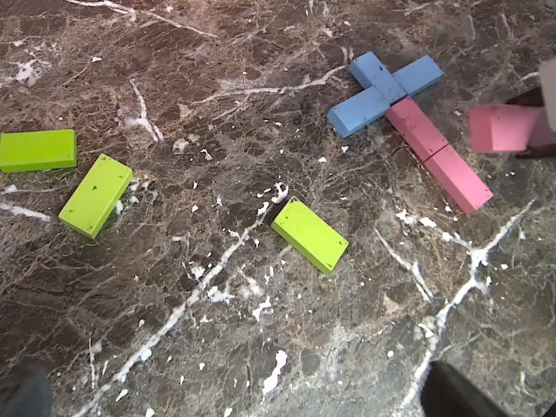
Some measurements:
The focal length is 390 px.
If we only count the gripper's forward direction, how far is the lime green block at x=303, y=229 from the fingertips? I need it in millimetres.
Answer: 206 millimetres from the fingertips.
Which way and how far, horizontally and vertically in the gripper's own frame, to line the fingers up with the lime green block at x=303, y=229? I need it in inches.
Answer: You'd move 2.3 inches right and 4.1 inches down.
